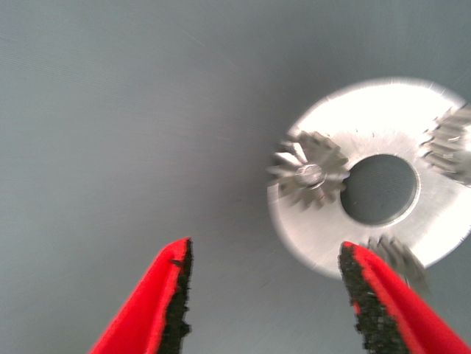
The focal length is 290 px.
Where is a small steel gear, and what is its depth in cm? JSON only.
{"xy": [310, 172], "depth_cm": 19.2}
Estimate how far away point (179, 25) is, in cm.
17.4
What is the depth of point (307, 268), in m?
0.222
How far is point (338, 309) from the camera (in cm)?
23.5
